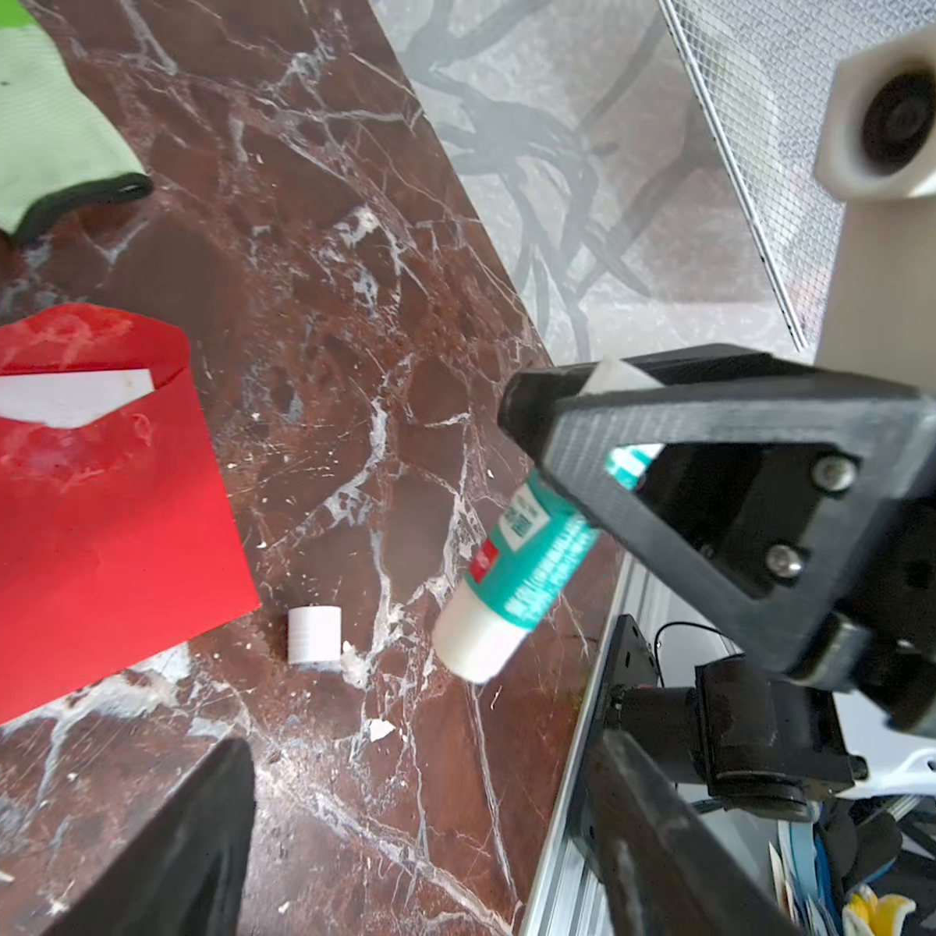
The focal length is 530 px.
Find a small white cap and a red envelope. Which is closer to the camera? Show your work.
Small white cap: pixel (315, 636), depth ≈ 23.4 cm
Red envelope: pixel (54, 525), depth ≈ 18.8 cm
Compare the depths: 18.8 < 23.4
Answer: red envelope
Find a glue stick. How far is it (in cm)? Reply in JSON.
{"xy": [521, 561], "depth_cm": 13.1}
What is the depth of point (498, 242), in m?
0.612
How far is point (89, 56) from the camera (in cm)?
25.4
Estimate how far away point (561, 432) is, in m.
0.115
